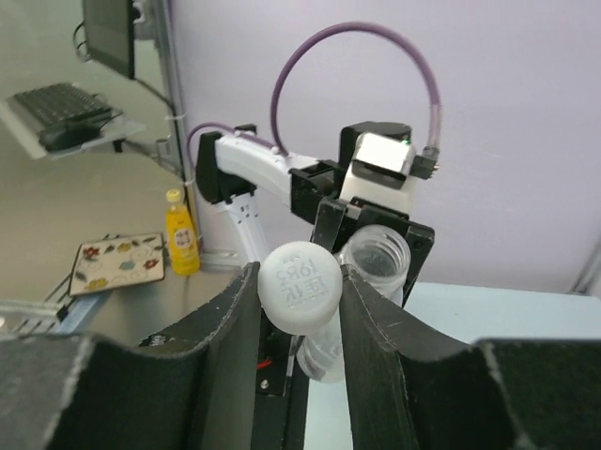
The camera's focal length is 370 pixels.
### distance from camera to the surface at (x=237, y=44)? Round it.
Around 72 cm.

### Which of the surface at (x=174, y=67) and the surface at (x=251, y=265) is at the front, depth-wise?
Looks like the surface at (x=251, y=265).

### Need depth of the surface at (x=269, y=436) from the camera. Round it.
It's about 59 cm away.

### Compared with the surface at (x=529, y=270), is the surface at (x=259, y=81) closer to the camera?
yes

